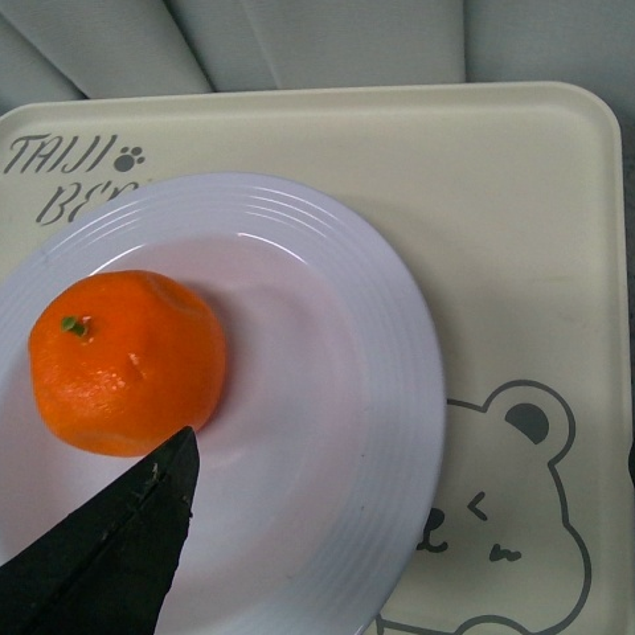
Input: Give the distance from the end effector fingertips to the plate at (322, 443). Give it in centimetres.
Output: 12.2 centimetres
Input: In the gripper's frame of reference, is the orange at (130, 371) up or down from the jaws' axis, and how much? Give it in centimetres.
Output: 3.6 centimetres down
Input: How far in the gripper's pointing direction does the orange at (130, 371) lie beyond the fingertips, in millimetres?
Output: 74 millimetres
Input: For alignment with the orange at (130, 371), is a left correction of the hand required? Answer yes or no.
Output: Yes
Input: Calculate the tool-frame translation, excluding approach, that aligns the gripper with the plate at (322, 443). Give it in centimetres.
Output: 2.3 centimetres left, 8.2 centimetres down
